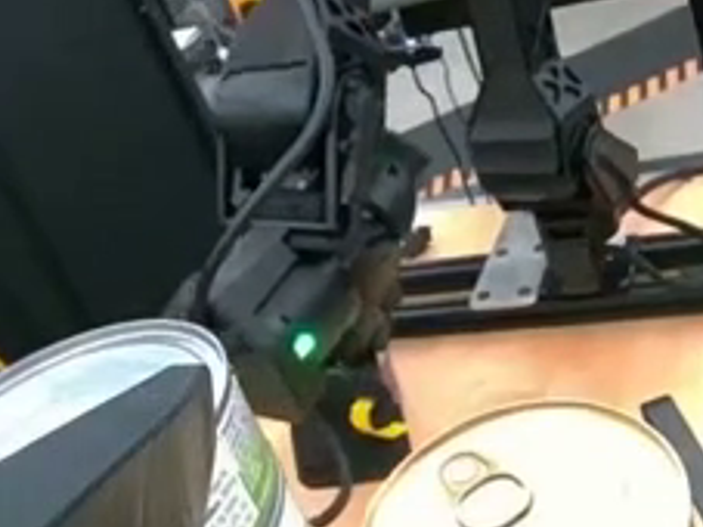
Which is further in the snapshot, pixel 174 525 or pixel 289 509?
pixel 289 509

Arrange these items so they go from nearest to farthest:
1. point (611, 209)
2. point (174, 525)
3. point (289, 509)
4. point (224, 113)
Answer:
point (174, 525) → point (289, 509) → point (224, 113) → point (611, 209)

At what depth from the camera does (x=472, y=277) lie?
77.6cm

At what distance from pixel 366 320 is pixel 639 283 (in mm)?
257

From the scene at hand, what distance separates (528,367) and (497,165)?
144 millimetres

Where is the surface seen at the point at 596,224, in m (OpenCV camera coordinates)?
(0.166, -0.026, 0.670)

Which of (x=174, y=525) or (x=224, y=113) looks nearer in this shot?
(x=174, y=525)

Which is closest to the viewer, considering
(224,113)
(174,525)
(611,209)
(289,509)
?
(174,525)

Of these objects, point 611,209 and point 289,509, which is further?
point 611,209

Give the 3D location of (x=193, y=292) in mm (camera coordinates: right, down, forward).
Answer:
(-70, 13, 456)

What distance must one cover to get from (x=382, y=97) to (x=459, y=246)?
367 millimetres

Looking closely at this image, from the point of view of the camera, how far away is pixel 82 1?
1.789 meters

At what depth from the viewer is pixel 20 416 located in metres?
0.229

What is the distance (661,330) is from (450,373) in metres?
0.150

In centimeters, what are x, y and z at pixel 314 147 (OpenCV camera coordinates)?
(-1.6, -5.3, 45.8)

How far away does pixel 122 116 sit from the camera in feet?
6.160

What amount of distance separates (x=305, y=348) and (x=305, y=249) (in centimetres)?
4.6

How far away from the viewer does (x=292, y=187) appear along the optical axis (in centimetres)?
46.7

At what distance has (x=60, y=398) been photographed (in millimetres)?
230

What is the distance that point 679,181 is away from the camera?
0.799m

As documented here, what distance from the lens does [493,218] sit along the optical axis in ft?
2.800

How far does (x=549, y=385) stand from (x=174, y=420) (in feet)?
1.941

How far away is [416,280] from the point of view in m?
0.806
